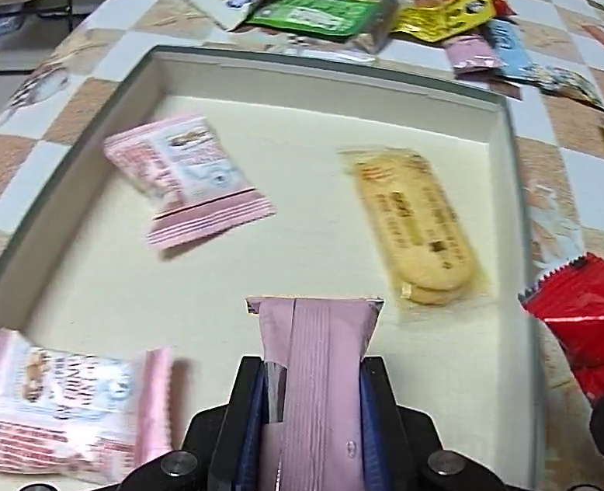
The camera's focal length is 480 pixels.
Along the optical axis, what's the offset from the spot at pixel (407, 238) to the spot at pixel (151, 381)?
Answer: -3.9 cm
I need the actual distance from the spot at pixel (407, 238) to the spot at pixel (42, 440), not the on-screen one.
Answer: 14.8 cm
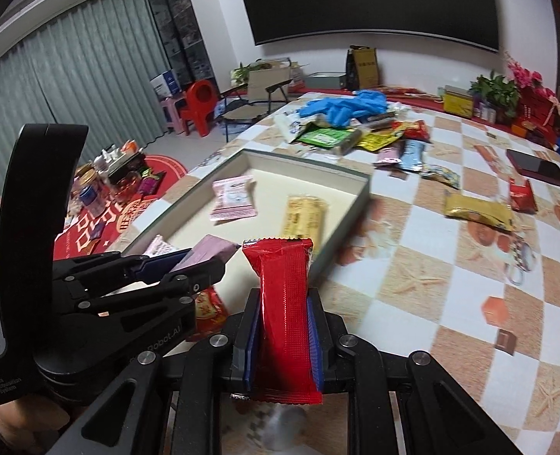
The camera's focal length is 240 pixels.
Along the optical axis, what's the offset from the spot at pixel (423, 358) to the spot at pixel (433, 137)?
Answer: 25.1 cm
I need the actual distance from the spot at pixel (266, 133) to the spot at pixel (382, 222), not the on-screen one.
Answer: 28.1 cm
